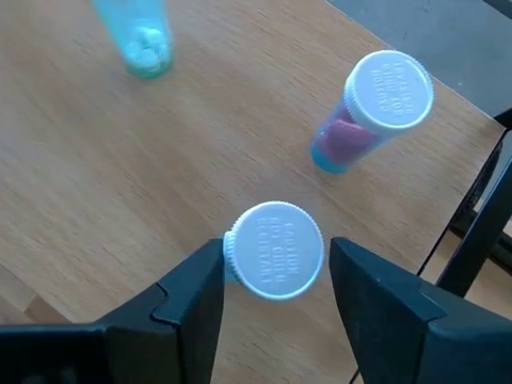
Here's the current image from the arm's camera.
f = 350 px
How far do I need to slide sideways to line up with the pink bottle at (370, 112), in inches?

right: 1.0 inches

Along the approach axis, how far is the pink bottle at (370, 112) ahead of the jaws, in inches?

0.4 inches

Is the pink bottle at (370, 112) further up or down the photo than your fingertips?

up

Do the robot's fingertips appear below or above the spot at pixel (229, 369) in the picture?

above

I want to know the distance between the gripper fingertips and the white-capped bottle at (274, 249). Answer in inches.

0.5 inches

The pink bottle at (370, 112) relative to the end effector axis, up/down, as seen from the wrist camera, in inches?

up: 1.6 inches

